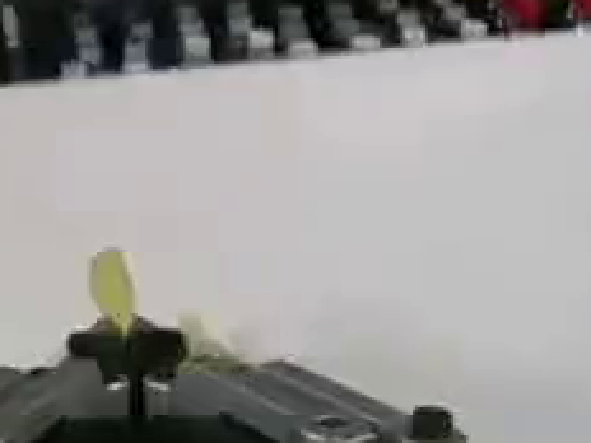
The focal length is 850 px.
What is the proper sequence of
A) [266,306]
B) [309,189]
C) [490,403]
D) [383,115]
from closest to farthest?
[490,403], [266,306], [309,189], [383,115]

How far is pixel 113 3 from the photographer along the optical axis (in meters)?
1.21

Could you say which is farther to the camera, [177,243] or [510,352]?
[177,243]

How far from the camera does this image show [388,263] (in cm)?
39.1

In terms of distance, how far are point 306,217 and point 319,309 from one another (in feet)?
0.22

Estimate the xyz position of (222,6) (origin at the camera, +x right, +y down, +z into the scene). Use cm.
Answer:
(-10.5, -31.1, 121.4)

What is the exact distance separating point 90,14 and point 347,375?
0.99 meters

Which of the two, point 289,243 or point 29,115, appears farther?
point 29,115

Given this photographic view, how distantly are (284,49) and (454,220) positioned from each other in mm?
762

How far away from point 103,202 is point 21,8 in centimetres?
62.2

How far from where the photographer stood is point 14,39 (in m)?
0.94

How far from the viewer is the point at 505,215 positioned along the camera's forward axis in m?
0.42

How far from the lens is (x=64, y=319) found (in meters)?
0.35

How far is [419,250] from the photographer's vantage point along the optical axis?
399 mm

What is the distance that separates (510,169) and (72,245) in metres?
0.23

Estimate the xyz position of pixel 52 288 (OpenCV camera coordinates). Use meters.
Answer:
(-0.109, 0.031, 0.368)

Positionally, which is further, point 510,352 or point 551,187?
point 551,187

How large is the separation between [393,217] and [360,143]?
0.239ft

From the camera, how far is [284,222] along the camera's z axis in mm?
416

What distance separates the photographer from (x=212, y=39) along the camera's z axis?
1.14 metres

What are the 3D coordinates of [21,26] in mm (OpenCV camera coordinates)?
(-323, -231, 953)

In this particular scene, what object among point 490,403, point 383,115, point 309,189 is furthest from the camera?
point 383,115

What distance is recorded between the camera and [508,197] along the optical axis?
437 millimetres
